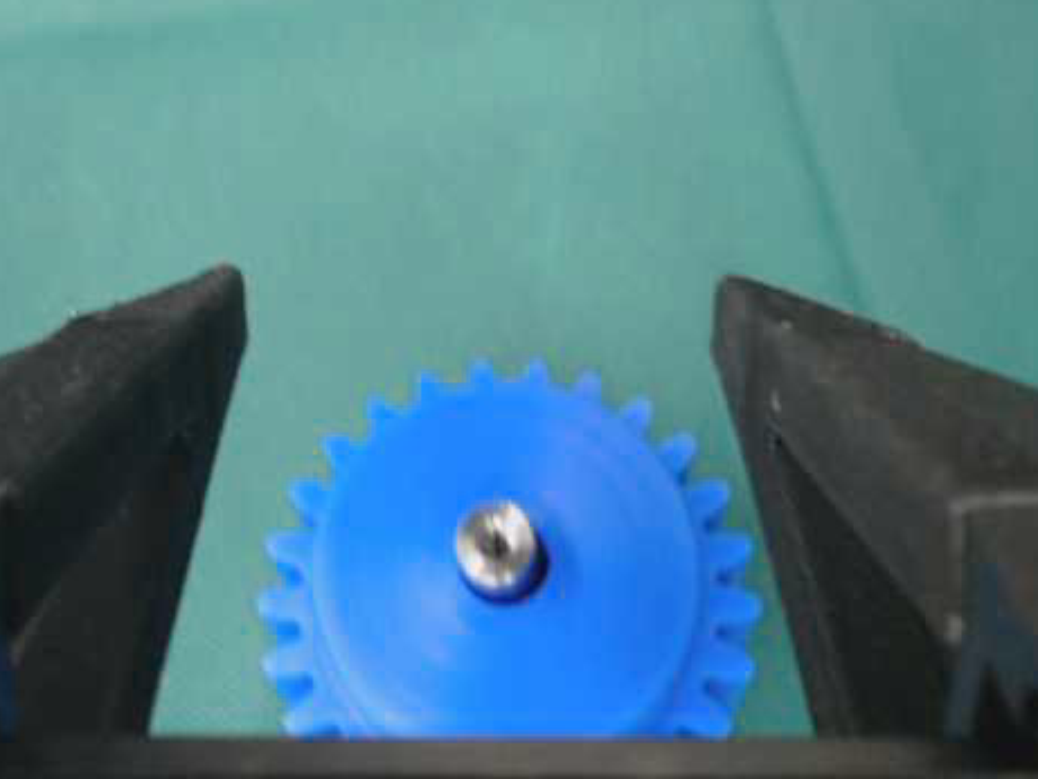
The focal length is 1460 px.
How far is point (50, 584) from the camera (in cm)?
10.2
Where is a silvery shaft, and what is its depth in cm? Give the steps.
Pixel: (498, 545)
Edges: (476, 507), (521, 598)
Size in the image = √((521 − 476)² + (598 − 507)²) = 102 px
True size ≈ 1.5 cm
Distance from the camera = focal length × true size ÷ size in the image = 1460 × 1.5 ÷ 102 = 21.5 cm
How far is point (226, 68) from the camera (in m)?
0.322
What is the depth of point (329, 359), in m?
0.287
